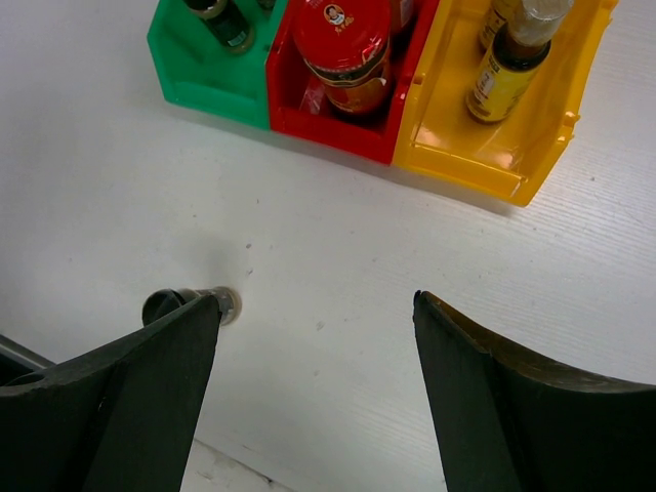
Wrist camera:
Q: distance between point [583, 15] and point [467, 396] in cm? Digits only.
34.7
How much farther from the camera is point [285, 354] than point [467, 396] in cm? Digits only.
30.6
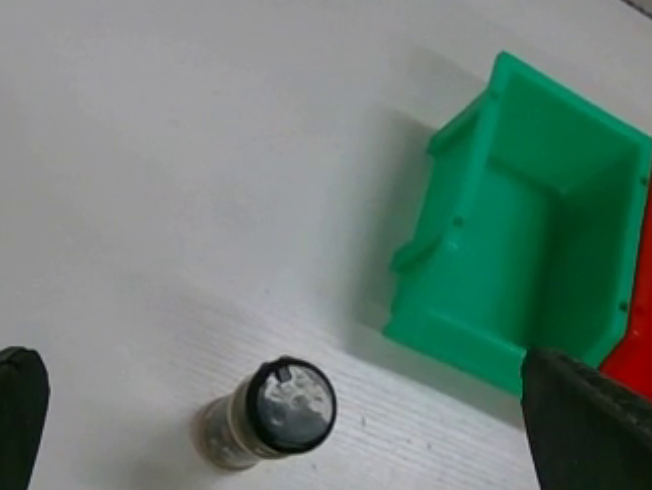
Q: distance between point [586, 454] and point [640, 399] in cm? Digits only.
1.1
